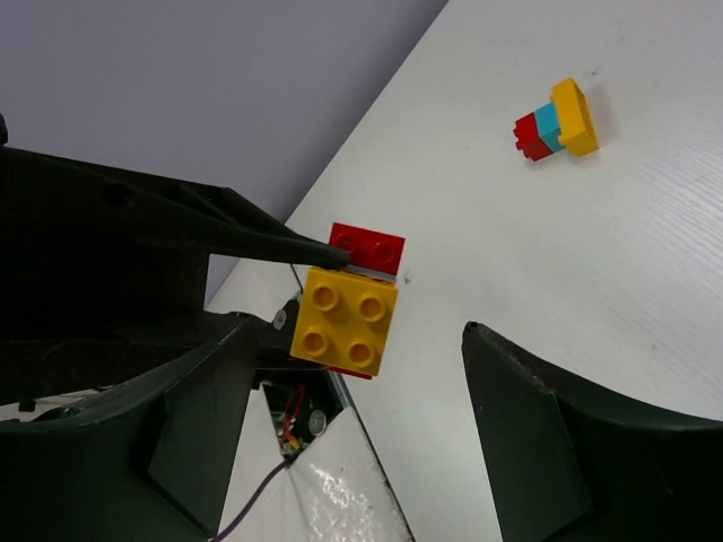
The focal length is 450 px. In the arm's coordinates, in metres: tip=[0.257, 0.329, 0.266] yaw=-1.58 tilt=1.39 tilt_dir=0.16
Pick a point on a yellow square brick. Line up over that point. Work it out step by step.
Yellow square brick: pixel (347, 307)
Going straight down, the gripper lands at: (357, 331)
Error right in the image ≈ 0.000 m
Error up in the image ≈ 0.007 m
Image right, in the arm's axes = (cos(yaw), sin(yaw)) = (cos(-1.58), sin(-1.58)) = (-0.009, -1.000)
Image up, in the arm's axes = (-sin(yaw), cos(yaw)) = (1.000, -0.009)
Move = error right * image right + error up * image up = 0.000 * (-0.009, -1.000) + 0.007 * (1.000, -0.009) = (0.007, 0.000) m
New position = tip + move = (0.257, 0.329) + (0.007, 0.000) = (0.264, 0.329) m
Length of the move = sqrt(0.007^2 + 0.000^2) = 0.007 m
Already lined up (within 0.02 m)? 0.007 < 0.02, so yes
